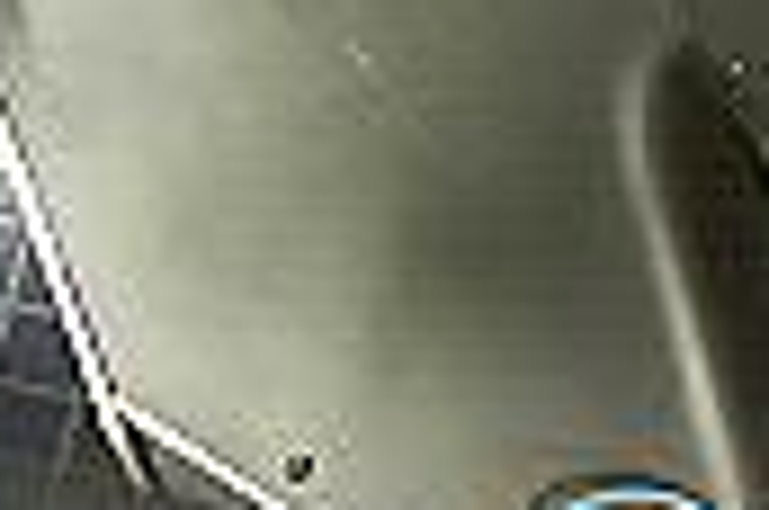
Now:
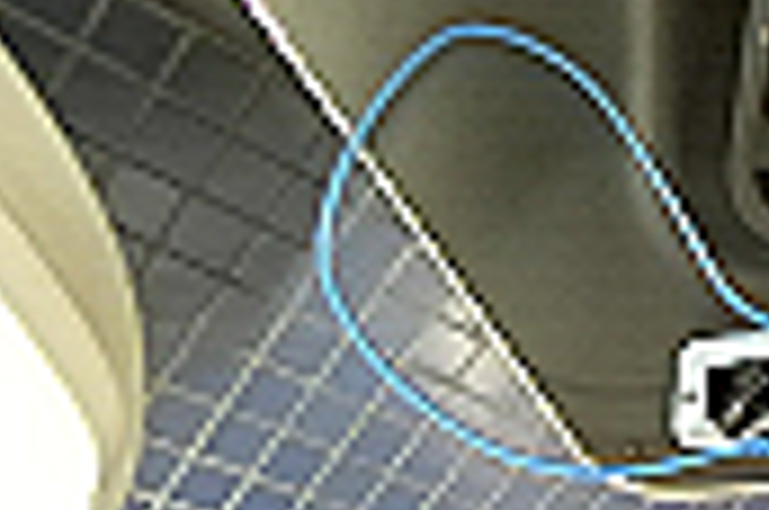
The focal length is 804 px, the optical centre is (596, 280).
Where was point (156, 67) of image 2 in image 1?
hidden
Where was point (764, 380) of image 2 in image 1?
out of view
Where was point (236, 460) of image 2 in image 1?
out of view
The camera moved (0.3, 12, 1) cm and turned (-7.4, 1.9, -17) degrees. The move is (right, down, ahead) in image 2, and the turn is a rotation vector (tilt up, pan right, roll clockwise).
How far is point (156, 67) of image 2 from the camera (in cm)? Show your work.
Match in image 1: hidden, so can't triangulate
Estimated depth ≈ 54.4 cm
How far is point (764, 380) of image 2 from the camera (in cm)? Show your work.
Match in image 1: out of view, so can't triangulate
Estimated depth ≈ 34.9 cm
